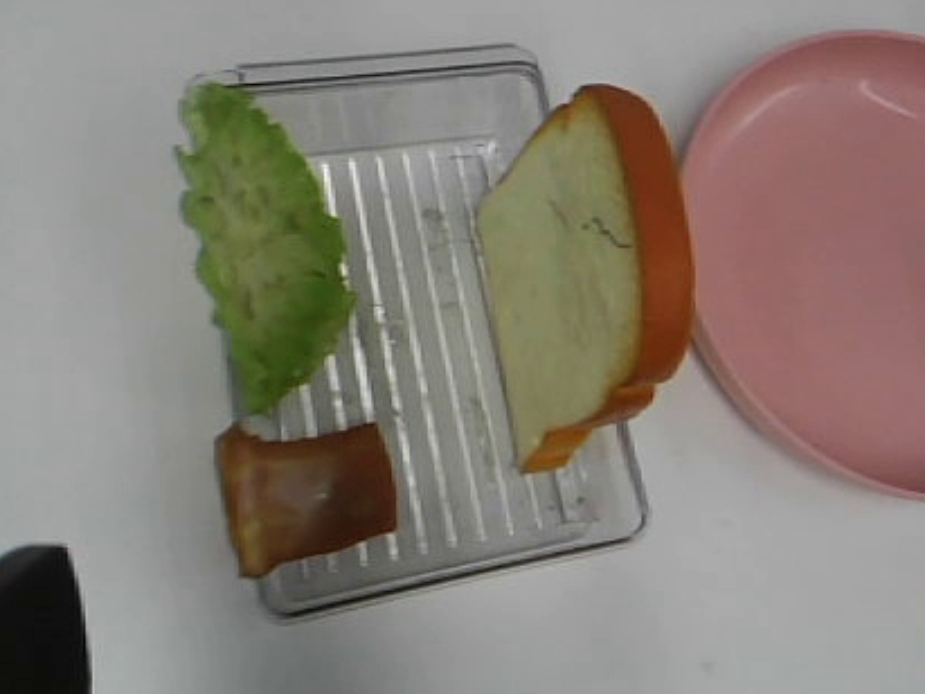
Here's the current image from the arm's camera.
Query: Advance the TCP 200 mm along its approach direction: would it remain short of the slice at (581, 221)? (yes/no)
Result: yes
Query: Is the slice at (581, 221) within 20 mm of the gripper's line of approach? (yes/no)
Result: no
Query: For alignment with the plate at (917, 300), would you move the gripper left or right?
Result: right
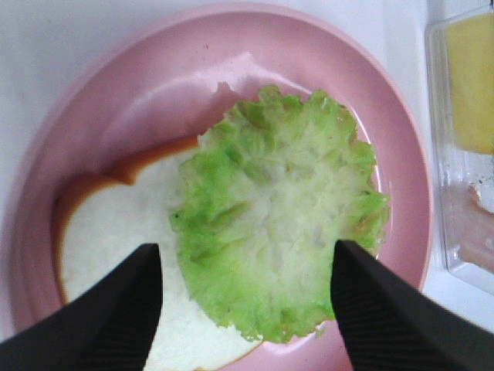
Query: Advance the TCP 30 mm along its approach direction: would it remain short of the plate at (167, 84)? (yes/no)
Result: yes
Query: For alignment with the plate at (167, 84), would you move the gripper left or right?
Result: left
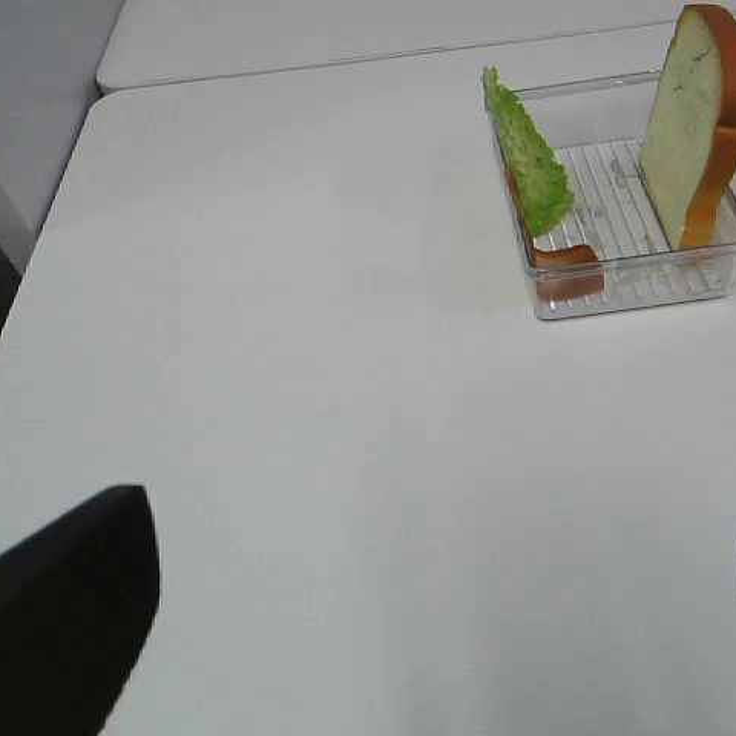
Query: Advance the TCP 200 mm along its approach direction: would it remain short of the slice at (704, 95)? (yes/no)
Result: yes
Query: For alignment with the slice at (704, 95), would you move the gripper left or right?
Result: right
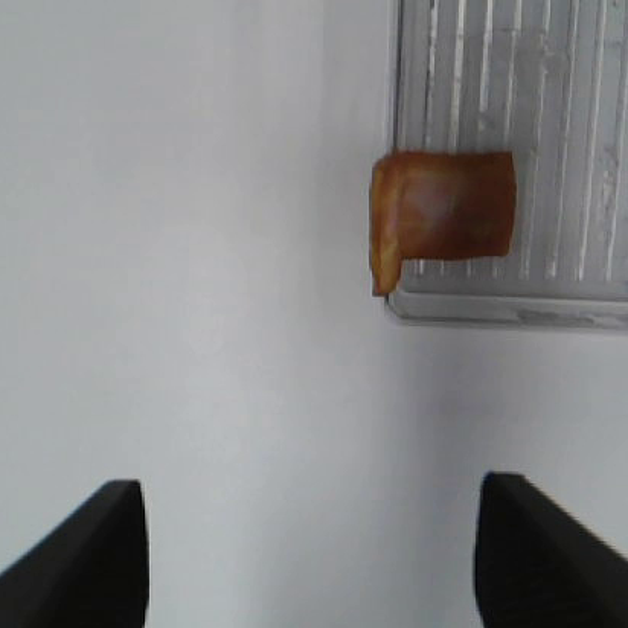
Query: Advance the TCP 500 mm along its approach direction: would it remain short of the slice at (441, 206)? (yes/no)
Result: no
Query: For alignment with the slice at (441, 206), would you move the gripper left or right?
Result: right
